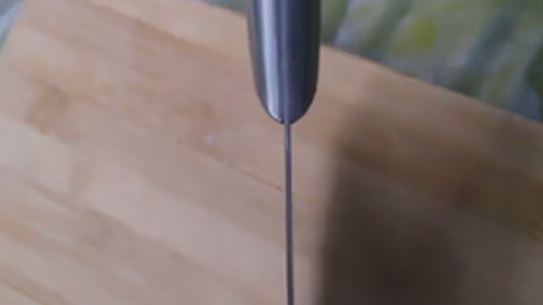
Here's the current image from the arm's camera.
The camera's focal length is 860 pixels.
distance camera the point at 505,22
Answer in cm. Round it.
About 31 centimetres
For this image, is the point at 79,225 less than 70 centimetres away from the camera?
Yes
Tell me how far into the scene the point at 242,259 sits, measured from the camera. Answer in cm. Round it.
About 33 centimetres
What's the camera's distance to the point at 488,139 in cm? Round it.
About 30 centimetres
